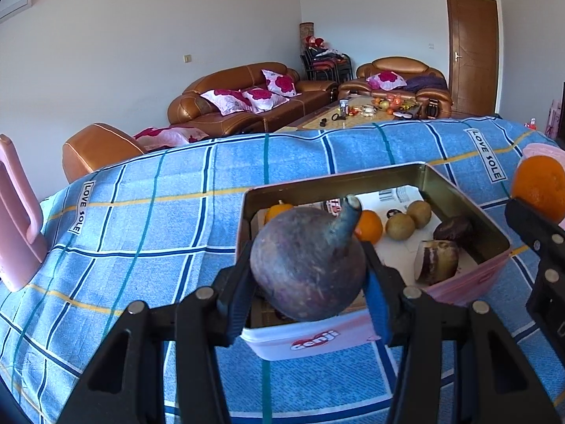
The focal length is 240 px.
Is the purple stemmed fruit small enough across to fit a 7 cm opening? Yes.
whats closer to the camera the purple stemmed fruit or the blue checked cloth The purple stemmed fruit.
